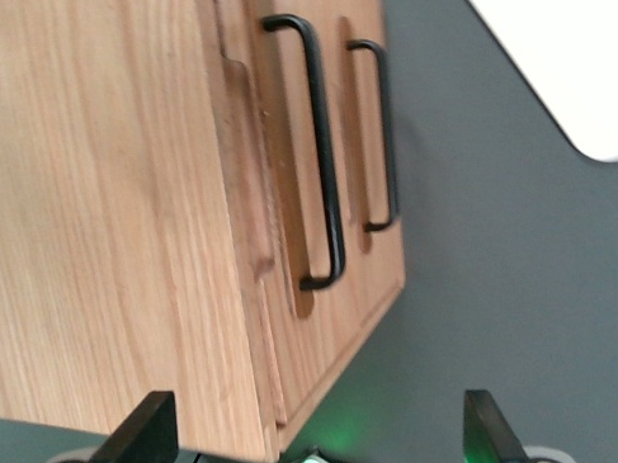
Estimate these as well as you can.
fingers-to-handle at pixel column 273, row 22 vertical offset, tool frame: Up: 15.8 centimetres.
lateral move to align with the handle at pixel column 273, row 22: Left: 3.3 centimetres.
remaining stroke from fingertips to the handle at pixel column 273, row 22: 15.0 centimetres.
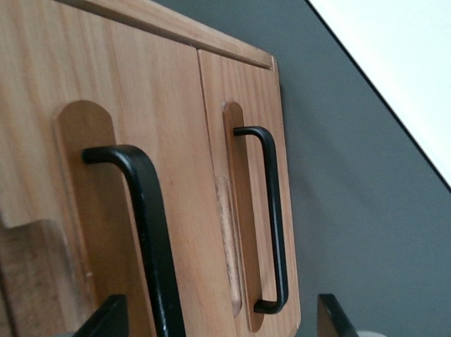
fingers-to-handle at pixel column 262, row 306 vertical offset, tool frame: Down: 7.3 centimetres.
lateral move to align with the handle at pixel column 262, row 306: Right: 3.1 centimetres.
remaining stroke from fingertips to the handle at pixel column 262, row 306: 13.5 centimetres.
